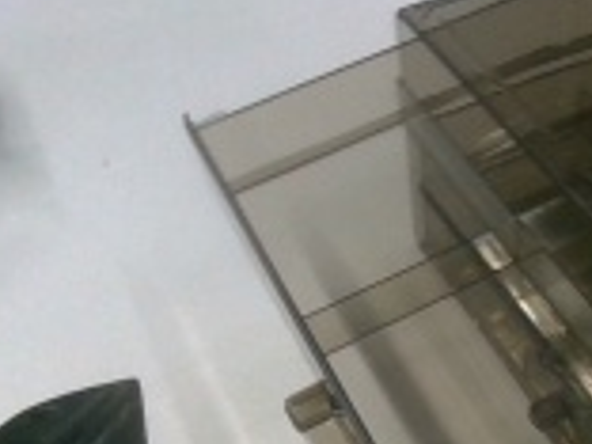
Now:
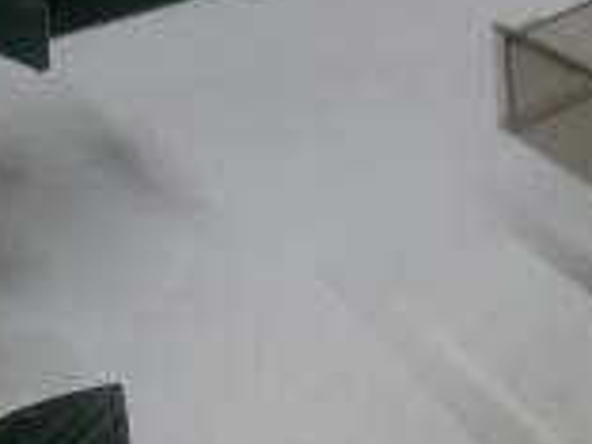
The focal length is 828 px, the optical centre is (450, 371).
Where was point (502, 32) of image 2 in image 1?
[187, 122]
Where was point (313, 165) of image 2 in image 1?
[151, 142]
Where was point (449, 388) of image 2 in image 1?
[188, 392]
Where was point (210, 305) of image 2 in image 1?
[21, 284]
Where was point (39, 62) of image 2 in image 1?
out of view
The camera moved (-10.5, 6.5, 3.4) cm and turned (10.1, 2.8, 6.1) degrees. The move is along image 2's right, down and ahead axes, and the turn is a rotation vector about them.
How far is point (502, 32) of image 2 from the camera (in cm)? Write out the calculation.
In image 1: (187, 122)
Lens distortion: small
Without the rotation = (187, 122) rotated by (-10.1, -2.8, -6.1) degrees = (134, 302)
Shift in x = 134 - 502 = -368 px
Pixels from centre = 134 - 450 = -316 px
Depth = (focal length * move right - pixels from centre * move ahead) / shift = (828 * (-10.5) - (-316) * 3.4) / (-368) = (-8694 - (-1074.4)) / (-368) = -7619.6 / (-368) = 20.7 cm
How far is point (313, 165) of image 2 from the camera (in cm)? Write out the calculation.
In image 1: (151, 142)
Lens distortion: small
Without the rotation = (151, 142) rotated by (-10.1, -2.8, -6.1) degrees = (99, 325)
Shift in x = 99 - 313 = -214 px
Pixels from centre = 99 - 450 = -351 px
Depth = (focal length * move right - pixels from centre * move ahead) / shift = (828 * (-10.5) - (-351) * 3.4) / (-214) = (-8694 - (-1193.4)) / (-214) = -7500.6 / (-214) = 35.0 cm
